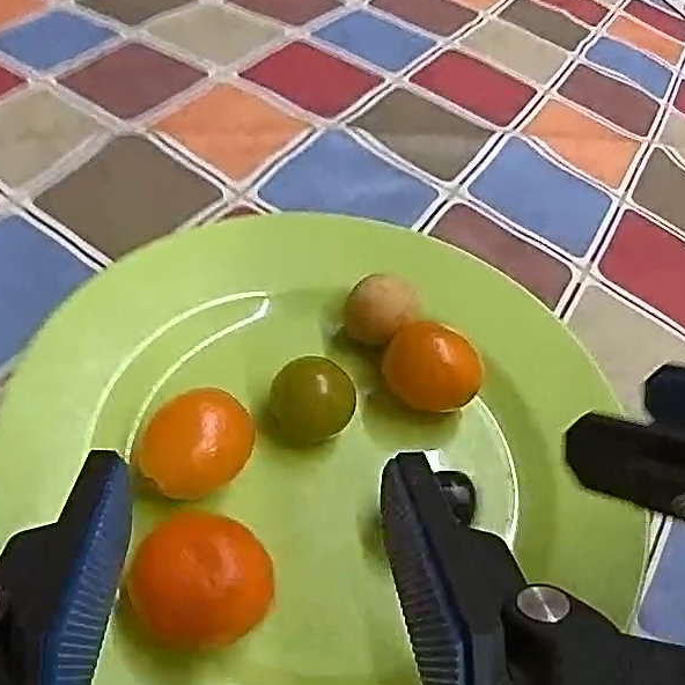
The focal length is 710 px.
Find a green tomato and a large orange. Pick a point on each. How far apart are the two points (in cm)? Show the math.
Green tomato: at (311, 393), depth ~ 22.8 cm
Large orange: at (203, 582), depth ~ 17.3 cm
Gap in the image plane ~ 5.3 cm
Depth gap = 22.8 - 17.3 = 5.5 cm
Distance = sqrt(gap in the image plane**2 + depth gap**2) = sqrt(5.3**2 + 5.5**2) = 7.6 cm
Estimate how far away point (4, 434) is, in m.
0.214
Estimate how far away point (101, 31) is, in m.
0.435
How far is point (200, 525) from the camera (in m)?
0.184
